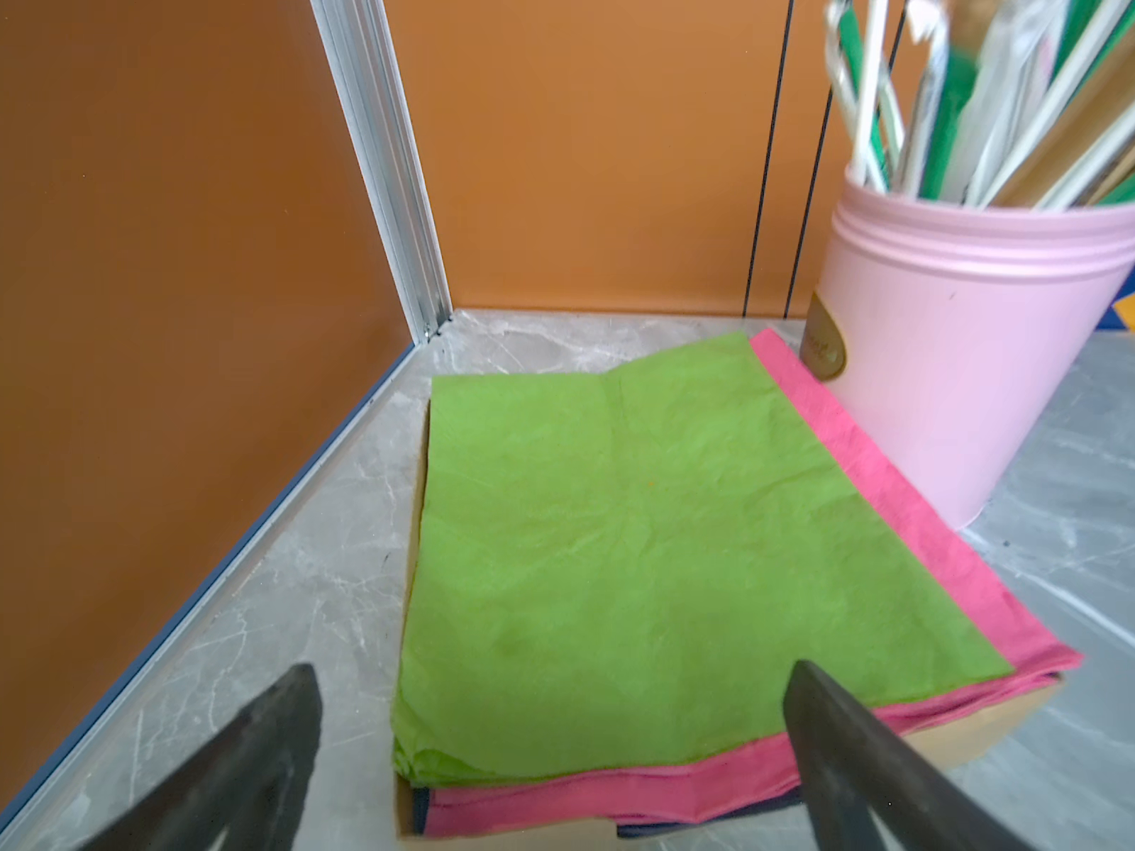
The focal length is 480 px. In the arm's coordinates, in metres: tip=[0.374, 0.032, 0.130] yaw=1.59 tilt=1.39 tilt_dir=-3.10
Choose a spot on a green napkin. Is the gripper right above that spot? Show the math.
Green napkin: at (653, 544)
Where the gripper would land: (572, 823)
Offset right in the image ≈ 0.040 m
Offset up in the image ≈ 0.090 m
Image right, in the arm's axes = (cos(yaw), sin(yaw)) = (cos(1.59), sin(1.59)) = (-0.019, 1.000)
Image up, in the arm's axes = (-sin(yaw), cos(yaw)) = (-1.000, -0.019)
Move = offset right * image right + offset up * image up = 0.040 * (-0.019, 1.000) + 0.090 * (-1.000, -0.019) = (-0.091, 0.038) m
New position = tip + move = (0.374, 0.032) + (-0.091, 0.038) = (0.283, 0.070) m
Length of the move = sqrt((-0.091)^2 + 0.038^2) = 0.099 m
Lined up (within 0.02 m)? 0.099 >= 0.02, so no
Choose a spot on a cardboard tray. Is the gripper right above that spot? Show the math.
Cardboard tray: at (961, 740)
Where the gripper would land: (572, 823)
Offset right in the image ≈ 0.126 m
Offset up in the image ≈ 0.019 m
Image right, in the arm's axes = (cos(yaw), sin(yaw)) = (cos(1.59), sin(1.59)) = (-0.019, 1.000)
Image up, in the arm's axes = (-sin(yaw), cos(yaw)) = (-1.000, -0.019)
Move = offset right * image right + offset up * image up = 0.126 * (-0.019, 1.000) + 0.019 * (-1.000, -0.019) = (-0.021, 0.126) m
New position = tip + move = (0.374, 0.032) + (-0.021, 0.126) = (0.353, 0.158) m
Length of the move = sqrt((-0.021)^2 + 0.126^2) = 0.128 m
Lined up (within 0.02 m)? 0.128 >= 0.02, so no
